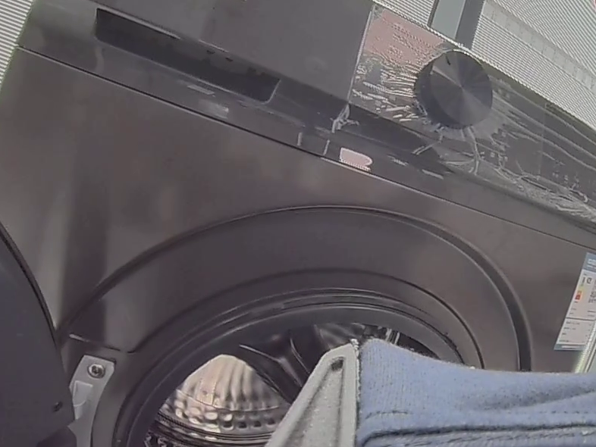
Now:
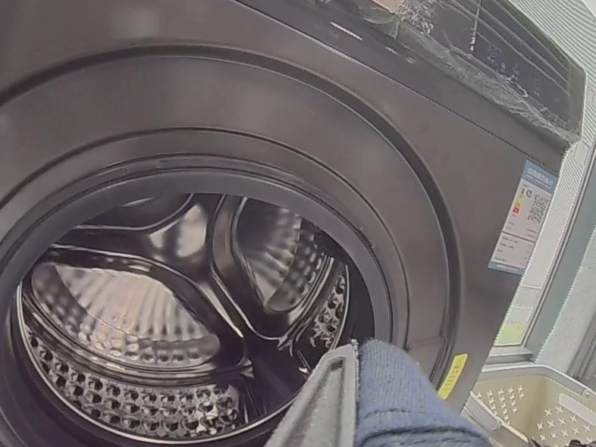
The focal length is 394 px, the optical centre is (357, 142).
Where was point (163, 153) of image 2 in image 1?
[284, 295]
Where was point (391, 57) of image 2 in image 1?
[472, 191]
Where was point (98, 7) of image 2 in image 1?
[222, 181]
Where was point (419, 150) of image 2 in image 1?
[496, 263]
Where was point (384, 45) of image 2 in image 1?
[467, 182]
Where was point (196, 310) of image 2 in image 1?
[276, 383]
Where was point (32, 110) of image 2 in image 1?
[168, 270]
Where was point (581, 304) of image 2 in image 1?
out of view
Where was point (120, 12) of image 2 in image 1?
[242, 184]
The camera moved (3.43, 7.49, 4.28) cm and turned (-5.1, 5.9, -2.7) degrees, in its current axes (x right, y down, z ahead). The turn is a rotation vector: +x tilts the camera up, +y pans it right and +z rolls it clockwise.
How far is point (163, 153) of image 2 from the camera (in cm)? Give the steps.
Same point in image 1: (284, 295)
Lens distortion: too large to triangulate
Depth by eye ≈ 22.4 cm
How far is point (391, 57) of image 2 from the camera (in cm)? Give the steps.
Same point in image 1: (472, 191)
Lens distortion: small
With the camera's turn undone = (472, 191) rotated by (5.1, -5.9, 2.7) degrees = (427, 159)
Parallax in y = 159 − 57 = 102 px
Pixels from centre = 159 − 142 = 17 px
Depth = (focal length × move down − pixels from centre × move ahead) ÷ parallax = (394 × 7.49 − 17 × 4.28) ÷ 102 = (2951.06 − 72.76) ÷ 102 = 2878.3 ÷ 102 = 28.2 cm
